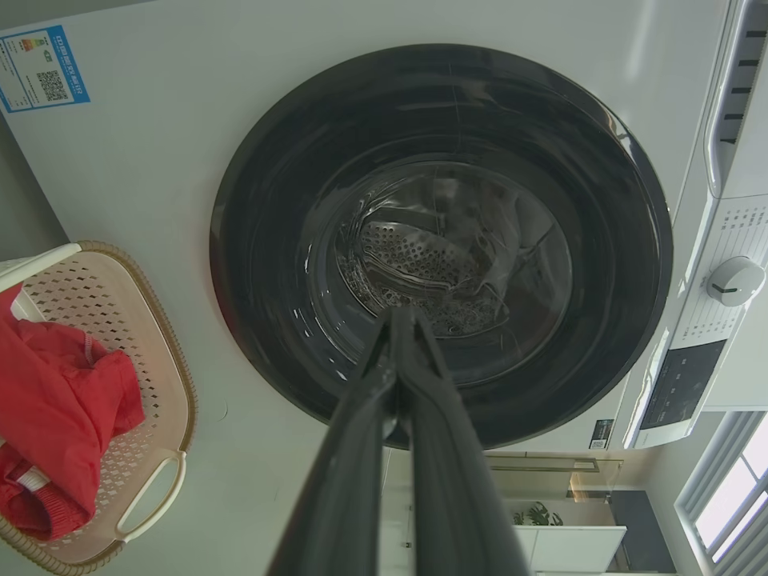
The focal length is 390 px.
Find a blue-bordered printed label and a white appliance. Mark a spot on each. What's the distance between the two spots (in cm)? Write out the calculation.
Blue-bordered printed label: at (30, 62), depth ≈ 34.8 cm
White appliance: at (179, 69), depth ≈ 35.0 cm
Gap across the image ≈ 15.0 cm
Depth gap = 35.0 - 34.8 = 0.2 cm
Total distance = sqrt(gap across the image^2 + depth gap^2) = sqrt(15.0^2 + 0.2^2) = 15.0 cm
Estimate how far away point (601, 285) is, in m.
0.41
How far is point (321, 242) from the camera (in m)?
0.45
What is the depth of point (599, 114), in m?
0.33
